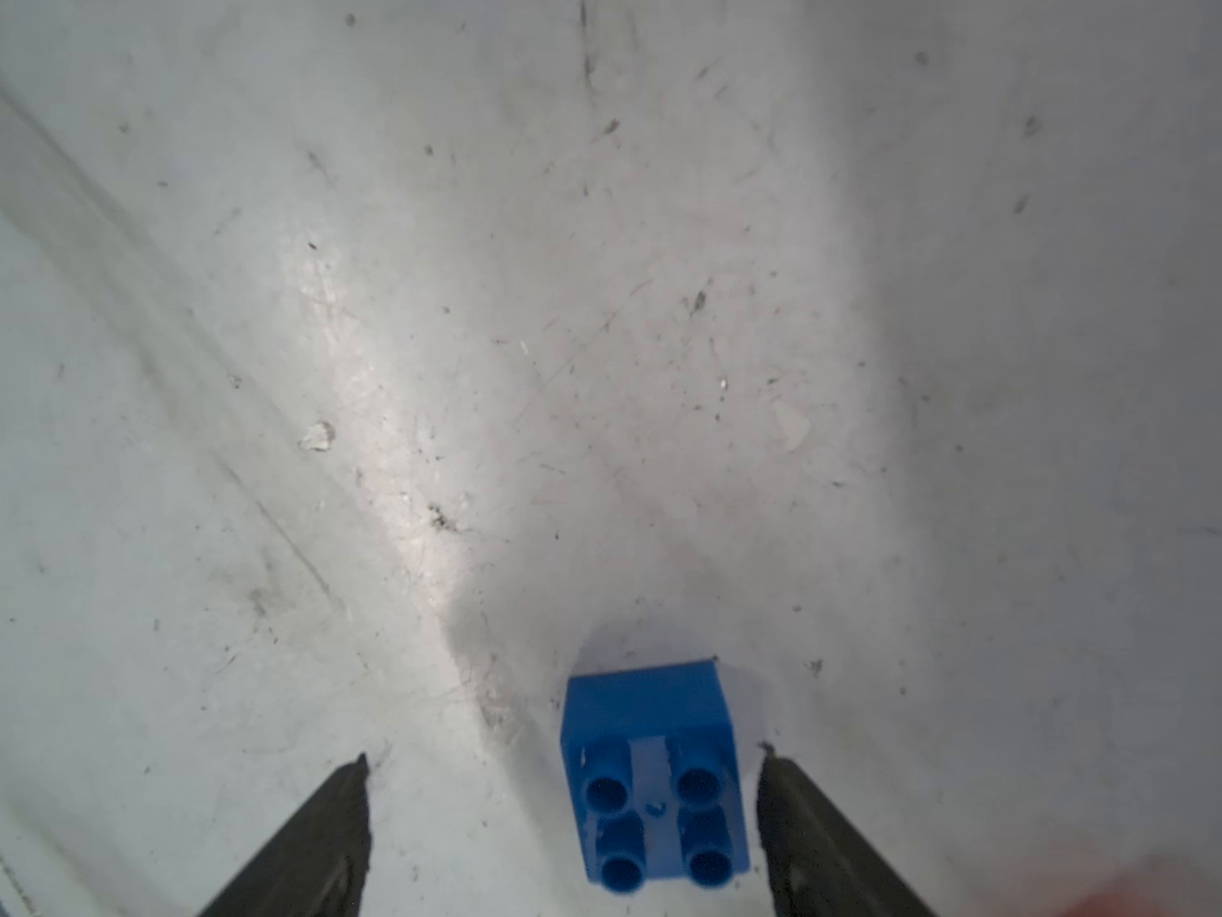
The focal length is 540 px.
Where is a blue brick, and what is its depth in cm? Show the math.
Location: (649, 753)
Edges: (571, 791), (737, 770)
Size in the image = sqrt((737 - 571)^2 + (791 - 770)^2) = 167 px
Actual size: about 3.1 cm
Depth = focal length * actual size / size in the image = 540 * 3.1 / 167 = 10.0 cm
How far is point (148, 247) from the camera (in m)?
0.107
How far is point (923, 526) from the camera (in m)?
0.105
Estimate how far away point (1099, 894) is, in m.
0.118
